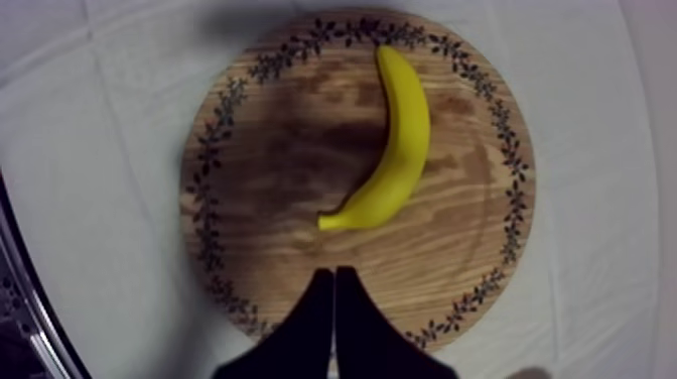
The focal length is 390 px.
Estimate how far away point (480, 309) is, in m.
0.34
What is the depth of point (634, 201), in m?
0.38
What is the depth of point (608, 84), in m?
0.35
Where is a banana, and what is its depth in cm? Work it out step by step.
Position in the image: (375, 203)
Edge pixels: (358, 228), (413, 69)
Apparent size = √((413 − 358)² + (228 − 69)²) = 168 px
True size ≈ 12.7 cm
Depth = focal length × true size ÷ apparent size = 390 × 12.7 ÷ 168 = 29.5 cm
